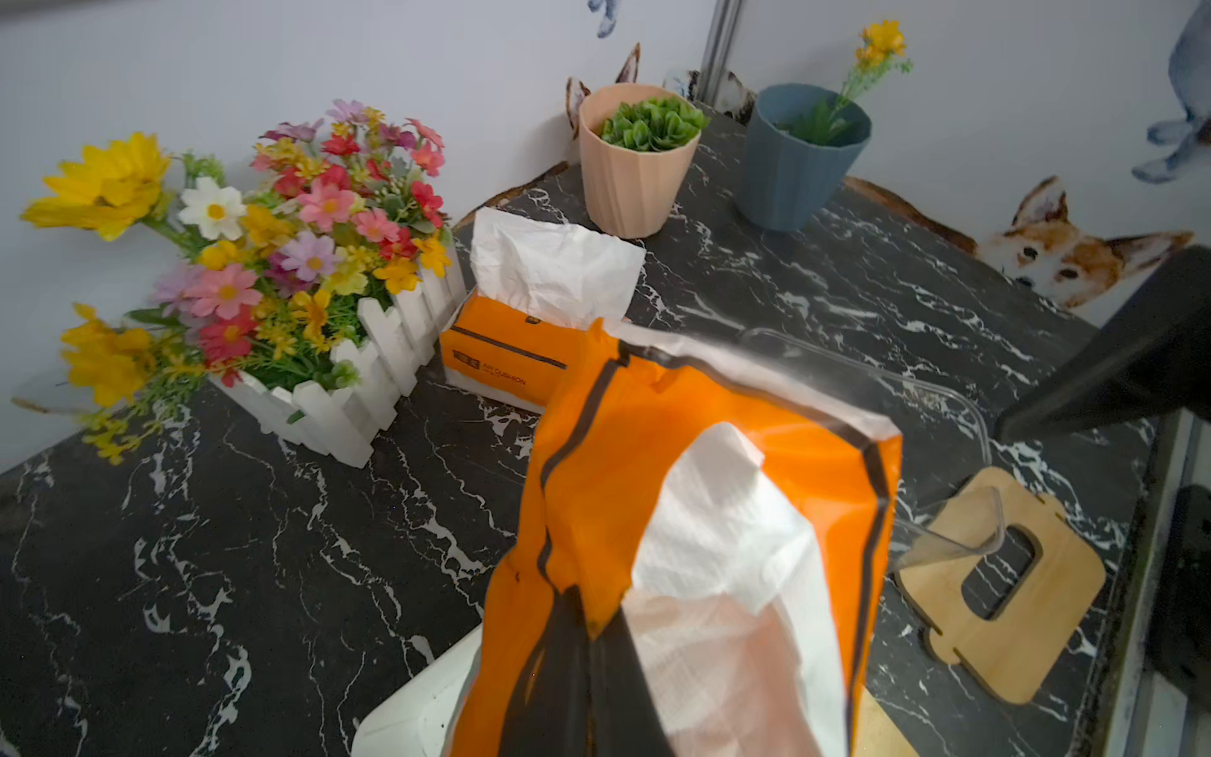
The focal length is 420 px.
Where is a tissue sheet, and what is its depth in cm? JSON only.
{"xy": [557, 272], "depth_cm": 34.5}
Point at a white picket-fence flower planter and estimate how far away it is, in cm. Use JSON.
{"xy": [347, 414], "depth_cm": 33.3}
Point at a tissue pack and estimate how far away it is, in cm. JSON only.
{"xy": [506, 353], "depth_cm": 35.7}
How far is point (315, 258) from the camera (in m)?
0.263
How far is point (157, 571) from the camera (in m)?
0.321
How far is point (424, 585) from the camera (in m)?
0.328
